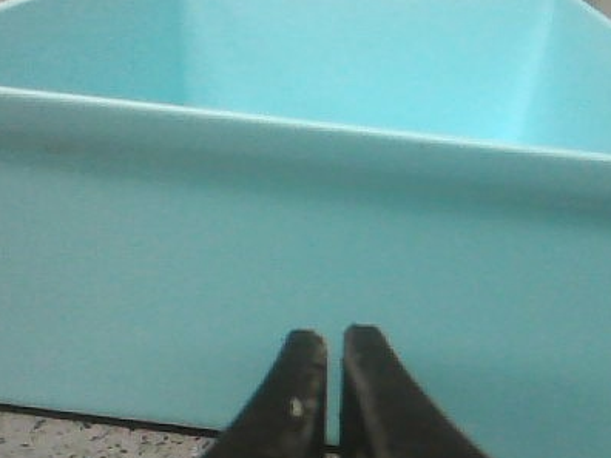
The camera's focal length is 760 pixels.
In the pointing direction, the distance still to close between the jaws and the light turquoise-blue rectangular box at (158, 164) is 7.6 centimetres.
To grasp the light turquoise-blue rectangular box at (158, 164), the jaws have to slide left.
